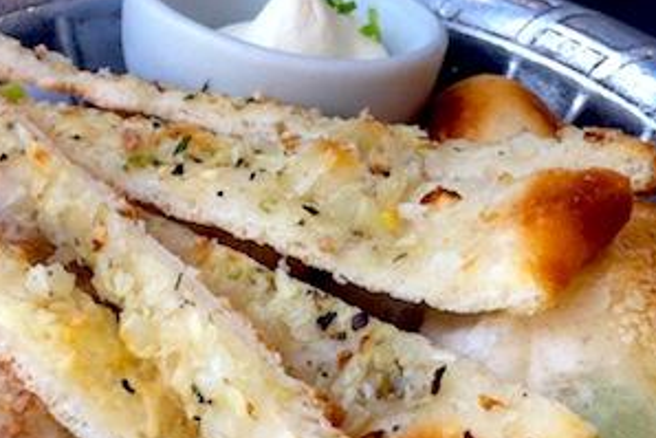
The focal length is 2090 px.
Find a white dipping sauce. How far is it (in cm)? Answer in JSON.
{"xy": [304, 23], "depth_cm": 43.3}
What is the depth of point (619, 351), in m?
0.35
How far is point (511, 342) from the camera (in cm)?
35.9
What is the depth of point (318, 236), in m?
0.37
